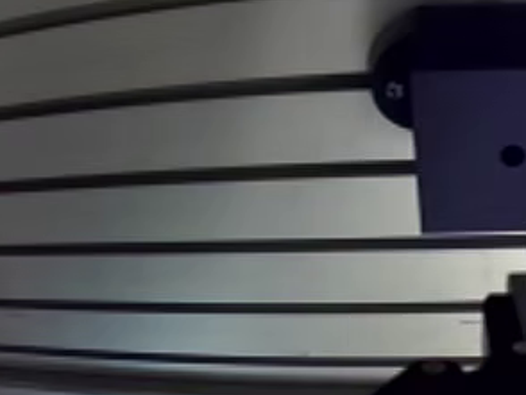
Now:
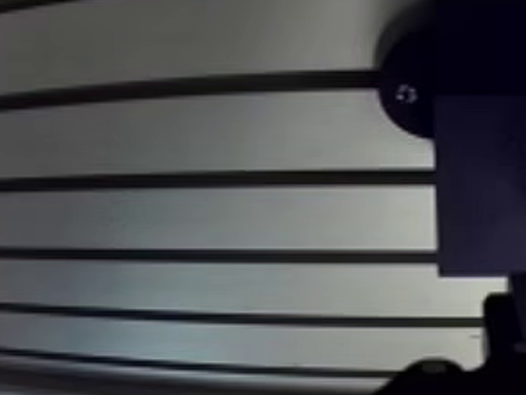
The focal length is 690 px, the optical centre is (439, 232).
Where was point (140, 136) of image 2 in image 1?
[170, 135]
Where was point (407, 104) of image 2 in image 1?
[395, 100]
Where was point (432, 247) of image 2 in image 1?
[418, 232]
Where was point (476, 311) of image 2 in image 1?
[464, 296]
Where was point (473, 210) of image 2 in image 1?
[446, 170]
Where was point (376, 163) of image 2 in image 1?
[372, 155]
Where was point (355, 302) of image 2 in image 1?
[356, 289]
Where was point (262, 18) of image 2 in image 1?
[275, 30]
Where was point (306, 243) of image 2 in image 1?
[313, 232]
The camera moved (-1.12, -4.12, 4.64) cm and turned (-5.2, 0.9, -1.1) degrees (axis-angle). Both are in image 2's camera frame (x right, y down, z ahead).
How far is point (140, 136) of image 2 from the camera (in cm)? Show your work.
In image 1: (170, 135)
Lens distortion: too large to triangulate
Estimated depth ≈ 28.4 cm
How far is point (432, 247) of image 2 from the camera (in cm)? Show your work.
In image 1: (418, 232)
Lens distortion: small
Corrected for the turn = (418, 232) rotated by (5.2, -0.9, 1.1) degrees = (408, 169)
Shift in y = 169 - 247 = -78 px
Pixels from centre = 169 - 232 = -63 px
Depth = (focal length · move down - pixels from centre · move ahead) / shift = (690 · (-4.12) - (-63) · 4.64) / (-78) = (-2842.8 - (-292.32)) / (-78) = -2550.48 / (-78) = 32.7 cm
